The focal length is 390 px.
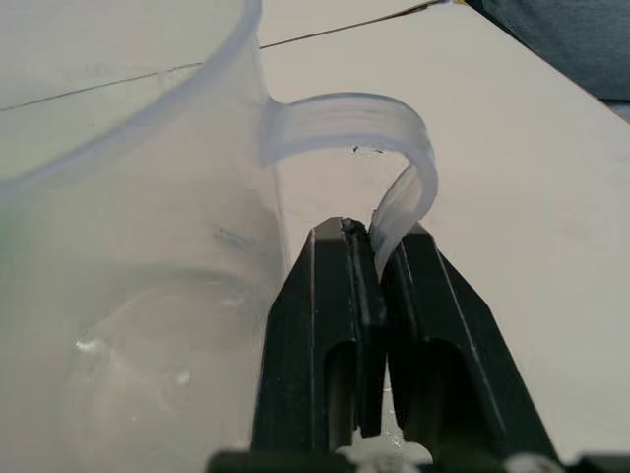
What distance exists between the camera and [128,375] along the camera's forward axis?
0.119 metres

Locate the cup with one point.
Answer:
[127,246]

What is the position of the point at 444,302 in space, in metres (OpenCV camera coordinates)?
(0.021, 0.011, 0.060)

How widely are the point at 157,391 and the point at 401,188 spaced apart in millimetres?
95

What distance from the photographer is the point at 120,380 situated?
0.118 meters

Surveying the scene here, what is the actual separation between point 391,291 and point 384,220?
0.014 meters

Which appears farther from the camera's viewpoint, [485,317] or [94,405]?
[94,405]

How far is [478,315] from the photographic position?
6.1cm

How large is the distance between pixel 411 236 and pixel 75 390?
0.114 metres

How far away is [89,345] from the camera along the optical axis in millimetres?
125

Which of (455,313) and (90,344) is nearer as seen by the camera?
(455,313)

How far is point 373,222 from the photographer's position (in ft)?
0.243

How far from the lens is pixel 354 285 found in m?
0.063

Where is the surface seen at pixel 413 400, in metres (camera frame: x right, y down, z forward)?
(0.016, 0.027, 0.061)

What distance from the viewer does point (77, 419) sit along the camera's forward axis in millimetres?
113

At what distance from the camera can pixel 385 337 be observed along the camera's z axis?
61 mm

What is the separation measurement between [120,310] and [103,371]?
2.0 centimetres
